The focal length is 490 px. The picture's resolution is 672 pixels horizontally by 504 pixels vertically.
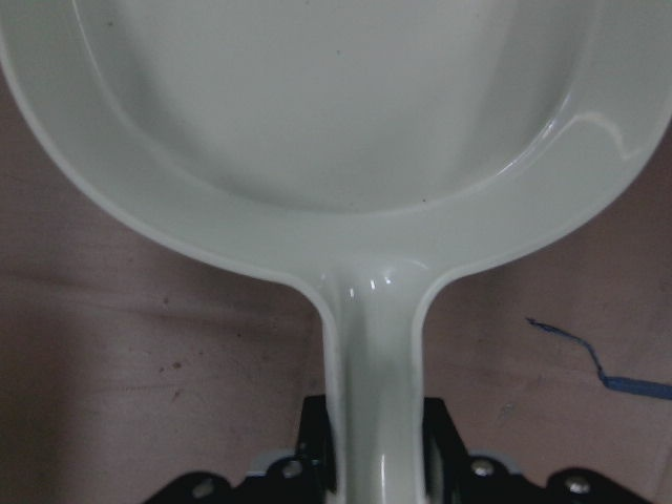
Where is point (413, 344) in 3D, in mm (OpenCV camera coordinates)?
(23, 28, 149)

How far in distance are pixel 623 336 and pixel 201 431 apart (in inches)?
10.93

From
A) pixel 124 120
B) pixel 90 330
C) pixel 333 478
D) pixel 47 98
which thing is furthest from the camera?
pixel 90 330

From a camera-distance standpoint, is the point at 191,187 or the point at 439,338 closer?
the point at 191,187

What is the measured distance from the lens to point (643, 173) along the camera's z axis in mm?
301

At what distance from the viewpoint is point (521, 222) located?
17.1cm

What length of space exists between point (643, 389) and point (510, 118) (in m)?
0.230

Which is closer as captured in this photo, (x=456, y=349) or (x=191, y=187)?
(x=191, y=187)

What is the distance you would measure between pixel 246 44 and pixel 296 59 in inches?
0.81

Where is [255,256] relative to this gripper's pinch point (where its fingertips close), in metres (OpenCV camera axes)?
(-0.040, -0.056, 0.005)

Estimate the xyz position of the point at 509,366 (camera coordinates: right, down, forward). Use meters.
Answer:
(0.110, 0.074, 0.314)

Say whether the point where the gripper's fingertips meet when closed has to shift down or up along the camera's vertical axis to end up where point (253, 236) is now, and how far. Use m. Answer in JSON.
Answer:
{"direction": "up", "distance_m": 0.063}

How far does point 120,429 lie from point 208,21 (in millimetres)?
247

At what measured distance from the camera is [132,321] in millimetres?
296

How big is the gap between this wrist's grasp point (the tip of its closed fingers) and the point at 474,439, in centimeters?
18.9

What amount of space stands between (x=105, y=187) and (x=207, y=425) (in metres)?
0.200

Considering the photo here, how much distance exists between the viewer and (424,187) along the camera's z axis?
20.5 cm

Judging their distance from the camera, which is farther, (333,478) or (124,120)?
(124,120)

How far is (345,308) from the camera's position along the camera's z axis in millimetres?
157

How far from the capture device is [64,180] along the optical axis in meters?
0.282

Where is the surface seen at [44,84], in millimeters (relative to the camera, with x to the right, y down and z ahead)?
(-96, -55, 159)

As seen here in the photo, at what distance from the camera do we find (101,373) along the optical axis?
0.982 feet

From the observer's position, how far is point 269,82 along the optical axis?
0.197 meters

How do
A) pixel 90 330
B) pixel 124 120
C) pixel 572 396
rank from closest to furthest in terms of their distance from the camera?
pixel 124 120 → pixel 90 330 → pixel 572 396

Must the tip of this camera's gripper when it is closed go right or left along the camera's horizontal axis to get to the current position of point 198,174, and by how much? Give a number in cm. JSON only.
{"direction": "left", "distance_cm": 6.8}

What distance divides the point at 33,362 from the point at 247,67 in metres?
0.229

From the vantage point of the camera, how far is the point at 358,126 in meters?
0.202
